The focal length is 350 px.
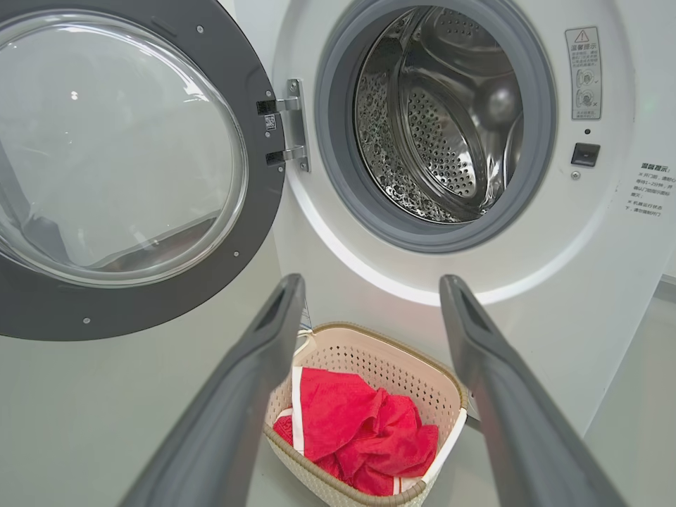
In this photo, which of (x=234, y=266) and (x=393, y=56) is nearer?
(x=234, y=266)

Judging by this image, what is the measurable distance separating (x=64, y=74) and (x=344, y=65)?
0.312m

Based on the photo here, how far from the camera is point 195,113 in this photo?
416 millimetres

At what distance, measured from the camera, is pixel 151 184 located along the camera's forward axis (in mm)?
411

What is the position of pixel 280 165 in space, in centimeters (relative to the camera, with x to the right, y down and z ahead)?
(-8.8, -13.5, 54.2)

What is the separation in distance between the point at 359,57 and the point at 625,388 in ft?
2.463

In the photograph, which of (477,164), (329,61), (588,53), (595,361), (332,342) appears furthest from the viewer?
(477,164)

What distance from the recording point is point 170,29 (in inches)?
15.58

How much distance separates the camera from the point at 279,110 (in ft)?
1.698

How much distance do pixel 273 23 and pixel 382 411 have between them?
558 millimetres

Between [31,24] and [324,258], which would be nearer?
[31,24]

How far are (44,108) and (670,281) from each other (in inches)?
46.01

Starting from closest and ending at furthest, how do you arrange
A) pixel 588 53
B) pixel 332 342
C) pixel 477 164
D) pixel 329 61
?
pixel 588 53, pixel 329 61, pixel 332 342, pixel 477 164

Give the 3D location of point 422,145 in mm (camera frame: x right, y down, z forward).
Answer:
(203, -261, 839)

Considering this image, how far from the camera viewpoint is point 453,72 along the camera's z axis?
0.723 m

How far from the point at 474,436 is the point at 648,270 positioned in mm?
379

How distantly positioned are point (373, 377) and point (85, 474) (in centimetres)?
49.0

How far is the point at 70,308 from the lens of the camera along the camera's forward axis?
0.400m

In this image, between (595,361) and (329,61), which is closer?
(595,361)

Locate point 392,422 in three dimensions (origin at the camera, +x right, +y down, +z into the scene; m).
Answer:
(0.077, 0.240, 0.475)

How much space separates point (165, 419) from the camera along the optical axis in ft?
2.024

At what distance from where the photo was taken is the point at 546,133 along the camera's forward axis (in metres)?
0.335

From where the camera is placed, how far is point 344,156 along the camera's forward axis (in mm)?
552
